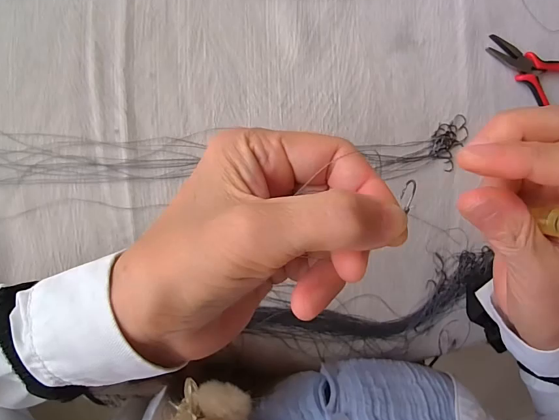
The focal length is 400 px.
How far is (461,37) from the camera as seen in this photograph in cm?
24.5

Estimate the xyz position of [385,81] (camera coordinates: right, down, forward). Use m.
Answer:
(0.068, -0.084, 0.246)

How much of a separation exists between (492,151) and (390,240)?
0.043 m

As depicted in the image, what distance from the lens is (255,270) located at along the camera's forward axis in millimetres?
116

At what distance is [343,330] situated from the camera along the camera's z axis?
279 millimetres

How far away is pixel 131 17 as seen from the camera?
215mm

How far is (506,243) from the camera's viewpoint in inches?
4.96

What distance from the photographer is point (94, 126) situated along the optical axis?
229 millimetres

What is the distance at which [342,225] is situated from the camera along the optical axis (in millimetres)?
111

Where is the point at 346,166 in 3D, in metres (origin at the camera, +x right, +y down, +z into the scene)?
(0.024, -0.015, 0.140)

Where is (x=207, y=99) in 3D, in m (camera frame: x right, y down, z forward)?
(-0.045, -0.065, 0.234)

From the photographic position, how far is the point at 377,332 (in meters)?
0.283

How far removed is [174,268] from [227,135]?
0.181 ft

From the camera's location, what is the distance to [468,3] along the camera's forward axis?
239 mm

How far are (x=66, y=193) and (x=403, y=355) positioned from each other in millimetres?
271

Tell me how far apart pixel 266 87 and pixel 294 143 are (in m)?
0.108
